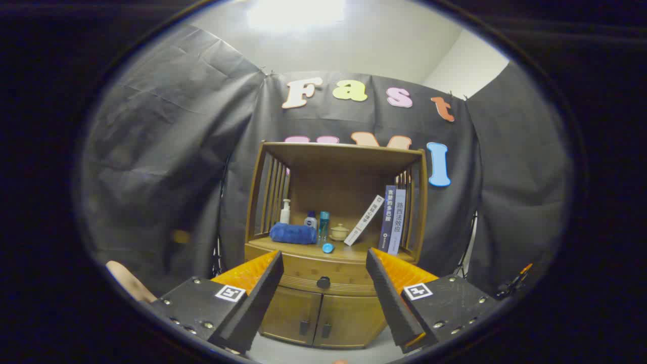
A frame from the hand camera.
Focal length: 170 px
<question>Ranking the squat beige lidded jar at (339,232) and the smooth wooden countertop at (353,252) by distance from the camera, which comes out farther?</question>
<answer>I think the squat beige lidded jar.</answer>
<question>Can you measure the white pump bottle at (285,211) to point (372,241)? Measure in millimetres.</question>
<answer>Best guess: 430mm.</answer>
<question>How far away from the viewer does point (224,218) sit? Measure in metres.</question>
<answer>0.761m, roughly.</answer>
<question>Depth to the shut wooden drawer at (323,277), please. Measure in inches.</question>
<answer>Around 15.6in.</answer>
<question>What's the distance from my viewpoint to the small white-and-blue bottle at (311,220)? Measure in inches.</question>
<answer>Looks like 29.4in.</answer>
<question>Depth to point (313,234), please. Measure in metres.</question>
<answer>The depth is 0.584m.</answer>
